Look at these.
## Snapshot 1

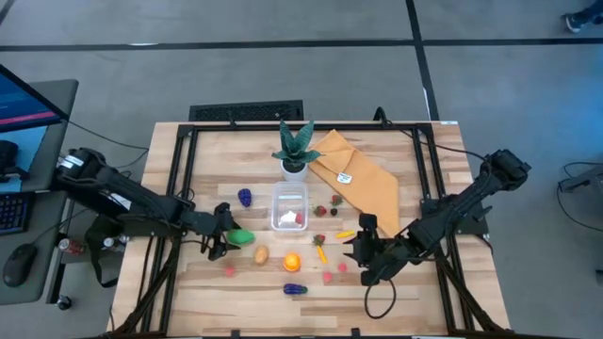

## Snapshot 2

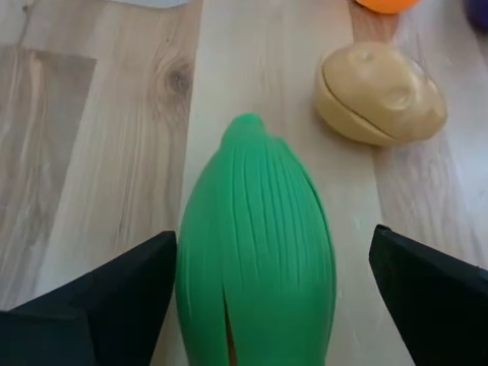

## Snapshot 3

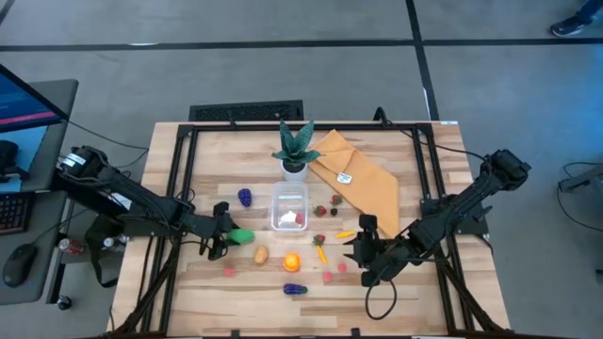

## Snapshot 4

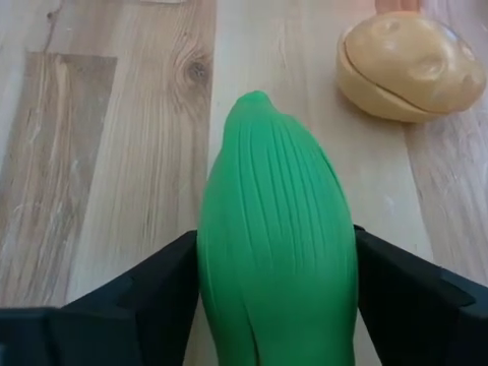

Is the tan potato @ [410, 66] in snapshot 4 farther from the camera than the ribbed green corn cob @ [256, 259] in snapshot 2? Yes
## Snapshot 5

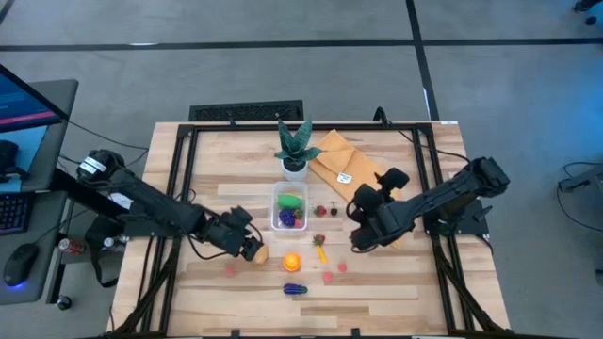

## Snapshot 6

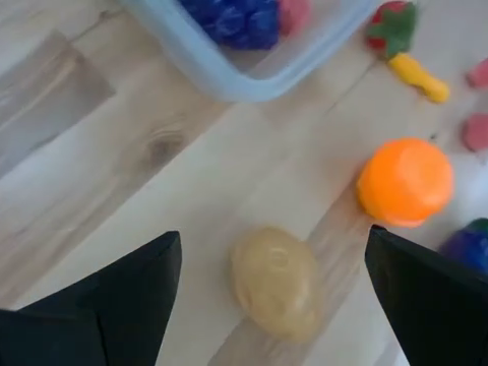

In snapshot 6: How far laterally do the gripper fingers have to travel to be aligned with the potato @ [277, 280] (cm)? 0.6 centimetres to the right
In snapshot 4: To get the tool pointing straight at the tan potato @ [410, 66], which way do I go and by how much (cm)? 5.3 centimetres to the right, then 5.6 centimetres up
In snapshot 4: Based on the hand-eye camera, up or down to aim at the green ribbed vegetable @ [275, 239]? Up
